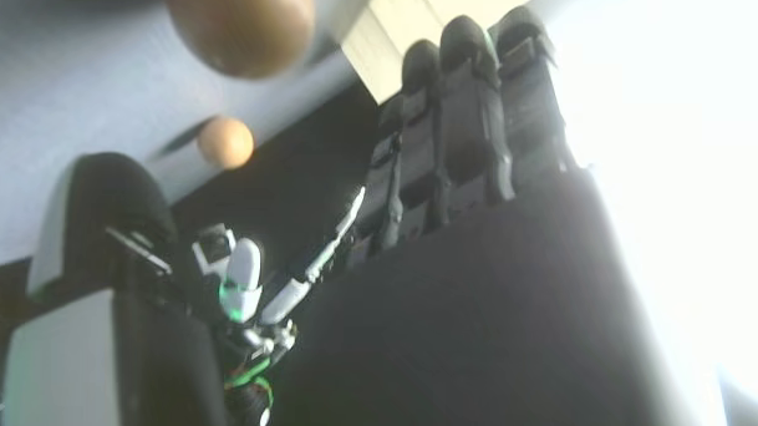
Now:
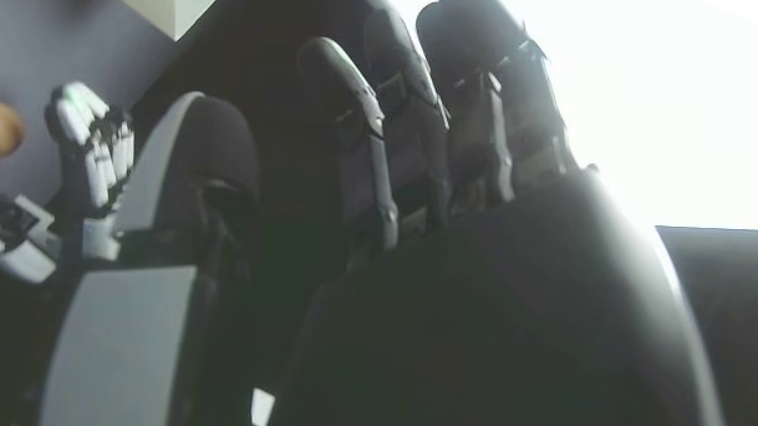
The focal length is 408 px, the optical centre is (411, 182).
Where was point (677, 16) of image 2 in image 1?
out of view
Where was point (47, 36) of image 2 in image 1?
[289, 76]
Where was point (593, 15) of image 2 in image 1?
out of view
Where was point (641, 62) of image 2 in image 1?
out of view
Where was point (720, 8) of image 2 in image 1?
out of view
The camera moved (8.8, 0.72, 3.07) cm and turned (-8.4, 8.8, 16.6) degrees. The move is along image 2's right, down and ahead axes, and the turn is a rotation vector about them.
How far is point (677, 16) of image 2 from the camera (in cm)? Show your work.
Same point in image 1: out of view, so can't triangulate
Depth ≈ 44.5 cm
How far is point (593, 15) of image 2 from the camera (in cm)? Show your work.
Same point in image 1: out of view, so can't triangulate
Depth ≈ 48.7 cm
